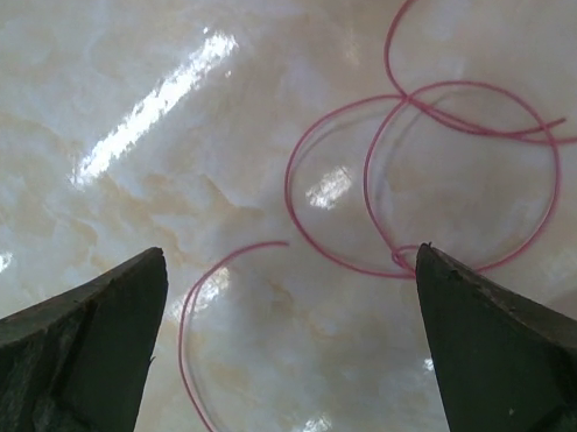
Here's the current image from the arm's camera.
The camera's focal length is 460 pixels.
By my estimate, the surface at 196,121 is 0.178m from the camera.
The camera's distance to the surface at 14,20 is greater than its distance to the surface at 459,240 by 0.031m.
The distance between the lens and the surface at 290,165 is 0.171m.
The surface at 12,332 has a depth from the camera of 0.083m.
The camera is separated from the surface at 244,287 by 0.179m.
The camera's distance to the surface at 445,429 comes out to 0.167m.
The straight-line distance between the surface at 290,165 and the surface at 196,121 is 0.041m.
